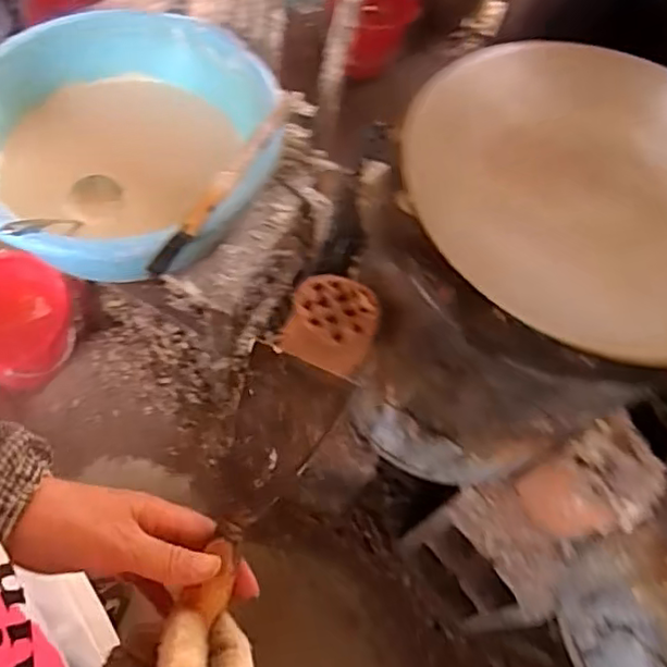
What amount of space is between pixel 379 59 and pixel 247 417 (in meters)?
1.838

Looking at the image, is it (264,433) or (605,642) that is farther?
(605,642)

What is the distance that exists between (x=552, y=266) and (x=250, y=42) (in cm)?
76.4

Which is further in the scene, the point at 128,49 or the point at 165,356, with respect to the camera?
the point at 165,356

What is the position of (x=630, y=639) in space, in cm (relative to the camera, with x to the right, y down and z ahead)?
(33.1, 34.4, 86.4)

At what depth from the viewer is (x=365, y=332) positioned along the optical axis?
78.0cm

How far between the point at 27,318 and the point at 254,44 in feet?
2.501

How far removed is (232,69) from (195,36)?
8.8 cm

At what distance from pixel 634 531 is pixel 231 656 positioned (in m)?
0.638

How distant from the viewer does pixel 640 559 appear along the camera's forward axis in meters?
0.853

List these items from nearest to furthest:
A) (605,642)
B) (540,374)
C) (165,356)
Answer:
(540,374) < (605,642) < (165,356)

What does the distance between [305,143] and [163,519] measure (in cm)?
97.6

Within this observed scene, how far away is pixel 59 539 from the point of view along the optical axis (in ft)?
1.183

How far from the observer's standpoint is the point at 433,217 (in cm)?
66.4

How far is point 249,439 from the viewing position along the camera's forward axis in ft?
1.376

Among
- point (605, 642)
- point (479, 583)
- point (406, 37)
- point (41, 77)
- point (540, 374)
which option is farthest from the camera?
point (406, 37)

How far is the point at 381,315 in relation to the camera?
825 mm

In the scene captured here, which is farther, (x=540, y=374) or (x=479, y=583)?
(x=479, y=583)

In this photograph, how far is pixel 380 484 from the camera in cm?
144.0

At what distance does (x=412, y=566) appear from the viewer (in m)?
1.424

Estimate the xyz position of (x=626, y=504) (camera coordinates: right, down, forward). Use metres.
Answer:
(0.331, 0.192, 0.854)

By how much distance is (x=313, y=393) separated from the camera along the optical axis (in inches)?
16.76

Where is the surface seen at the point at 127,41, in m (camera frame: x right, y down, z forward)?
(-0.371, -0.528, 1.078)
